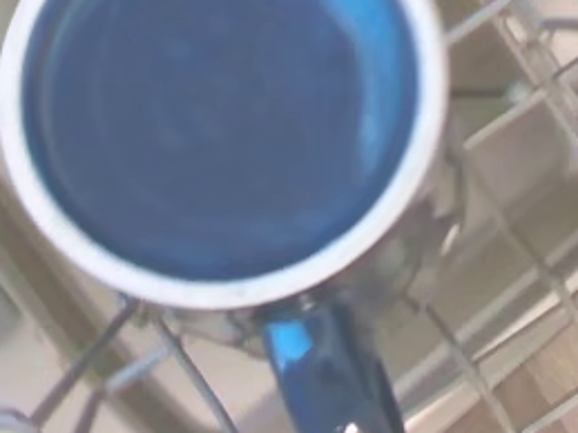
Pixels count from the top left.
Give the 3D distance separating point x=219, y=246 and point x=121, y=186. I need it in inches.
0.9 in.
From where this photo was taken, how far away is point x=380, y=246?
[A] 9.4 in
[B] 20.6 in
A
Depth of point x=219, y=246 from the viewer?
[A] 5.7 in
[B] 9.6 in
B
